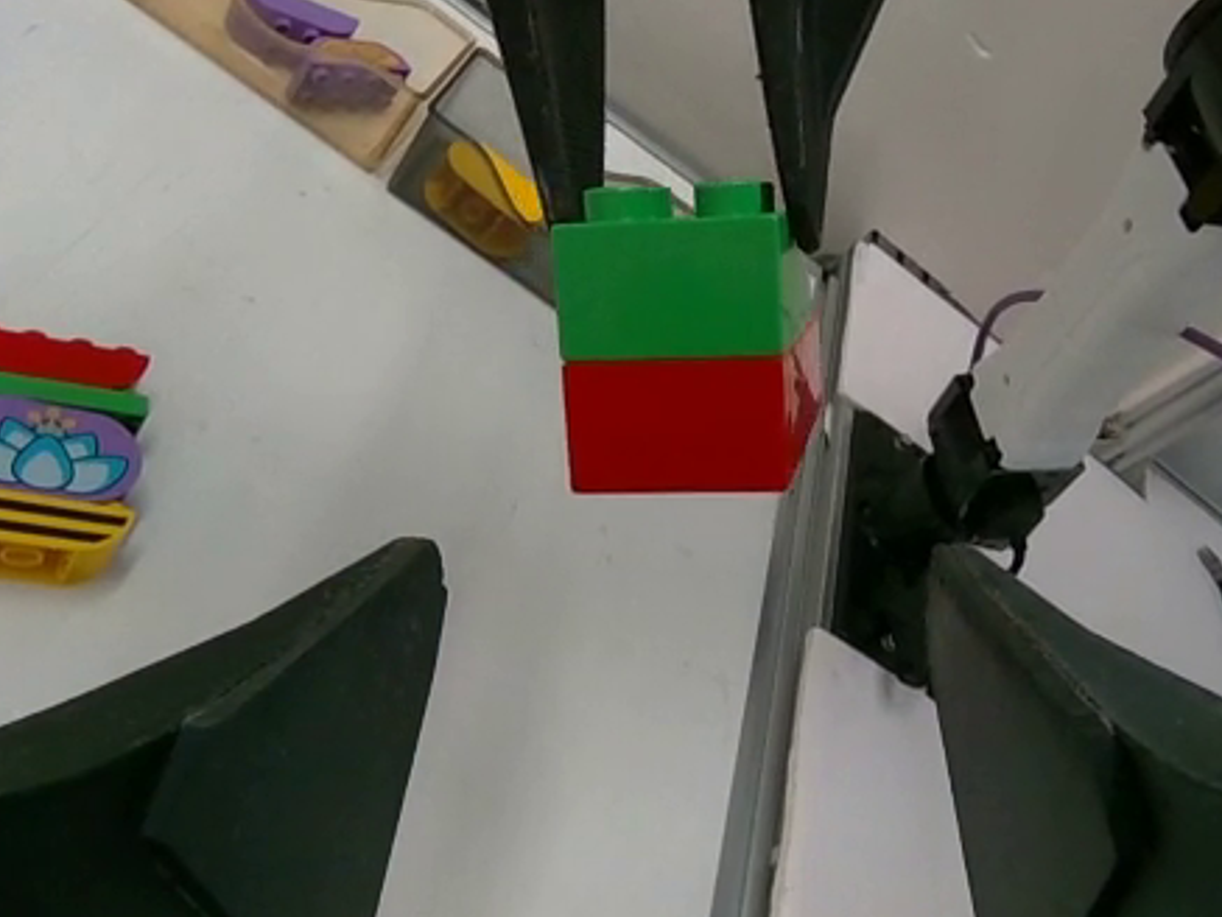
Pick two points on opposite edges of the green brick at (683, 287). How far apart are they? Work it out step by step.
Real span ≈ 1.8 cm
Edges: (680, 218), (686, 355)
Span in the image = √((686 − 680)² + (355 − 218)²) = 137 px
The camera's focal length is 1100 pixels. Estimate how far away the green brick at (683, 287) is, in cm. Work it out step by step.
Depth = focal length × real span ÷ span in the image = 1100 × 1.8 ÷ 137 = 14.5 cm
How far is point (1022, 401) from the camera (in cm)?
56.9
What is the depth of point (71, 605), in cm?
40.1
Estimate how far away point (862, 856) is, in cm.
57.1
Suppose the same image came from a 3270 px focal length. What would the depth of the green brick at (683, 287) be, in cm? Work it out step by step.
Depth = focal length × real span ÷ span in the image = 3270 × 1.8 ÷ 137 = 43.0 cm
